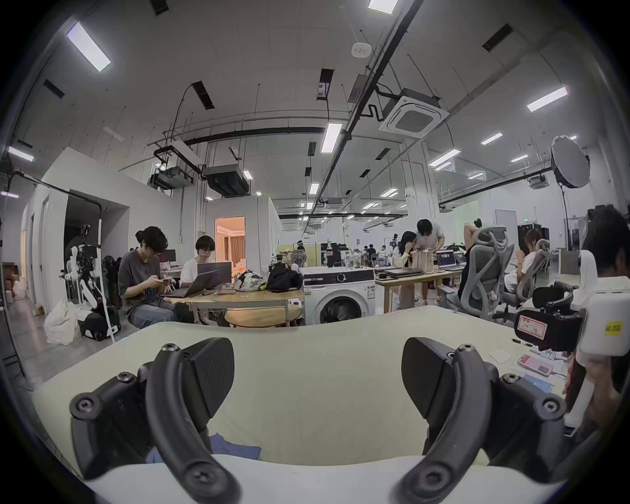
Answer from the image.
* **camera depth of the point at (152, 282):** 111cm.
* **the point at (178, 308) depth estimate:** 118cm.
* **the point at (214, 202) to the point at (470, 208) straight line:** 804cm.
